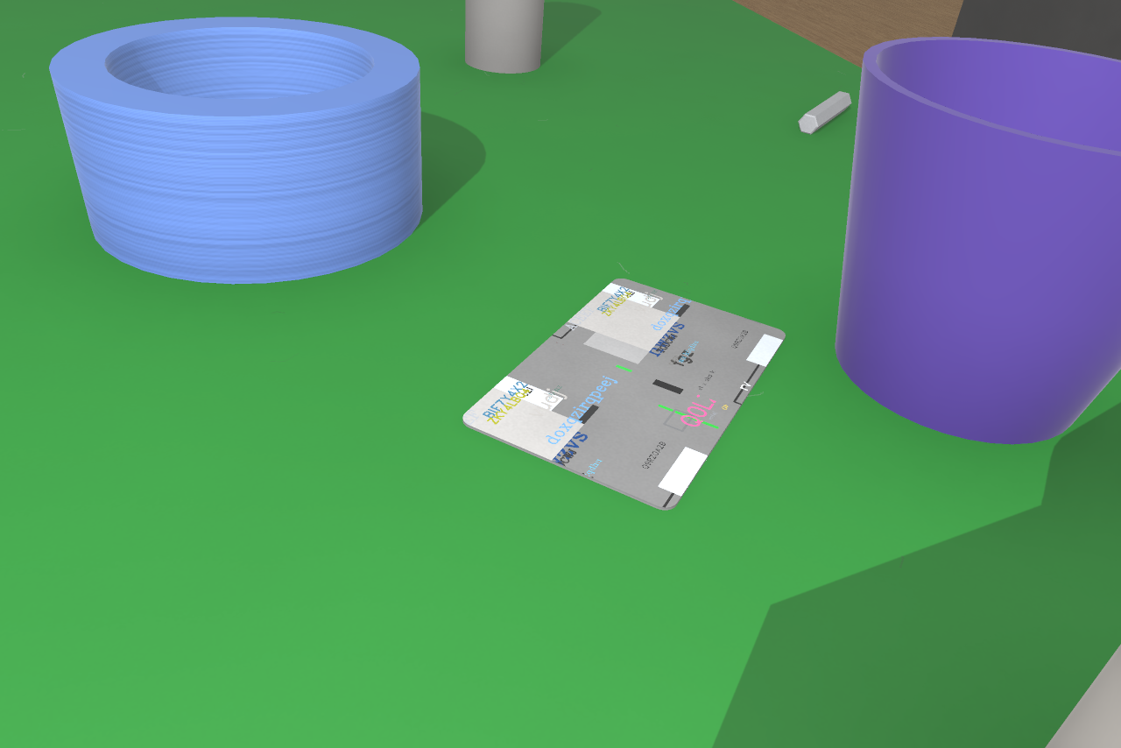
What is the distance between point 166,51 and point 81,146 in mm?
60

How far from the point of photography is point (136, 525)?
6.39 inches

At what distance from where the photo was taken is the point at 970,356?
0.190 meters

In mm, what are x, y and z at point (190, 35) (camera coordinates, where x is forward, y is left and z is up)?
(275, 121, 111)

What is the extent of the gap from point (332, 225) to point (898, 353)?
156 millimetres

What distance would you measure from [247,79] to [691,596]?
23.7cm

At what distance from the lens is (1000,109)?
0.228 metres

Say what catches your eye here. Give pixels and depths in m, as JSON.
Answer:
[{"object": "card", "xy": [631, 391], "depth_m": 0.210}, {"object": "cup", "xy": [983, 236], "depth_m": 0.172}]

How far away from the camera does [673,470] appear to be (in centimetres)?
18.6

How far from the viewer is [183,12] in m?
0.476

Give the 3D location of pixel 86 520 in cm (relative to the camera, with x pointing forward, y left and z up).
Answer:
(16.2, 9.2, -2.8)

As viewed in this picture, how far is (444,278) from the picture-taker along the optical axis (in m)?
0.251

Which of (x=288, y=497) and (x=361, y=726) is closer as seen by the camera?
(x=361, y=726)

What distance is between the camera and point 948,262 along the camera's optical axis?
180 millimetres

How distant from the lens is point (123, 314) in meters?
0.221

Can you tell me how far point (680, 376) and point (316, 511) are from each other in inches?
3.82

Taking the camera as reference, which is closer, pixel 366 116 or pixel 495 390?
pixel 495 390

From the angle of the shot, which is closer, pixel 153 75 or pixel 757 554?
pixel 757 554
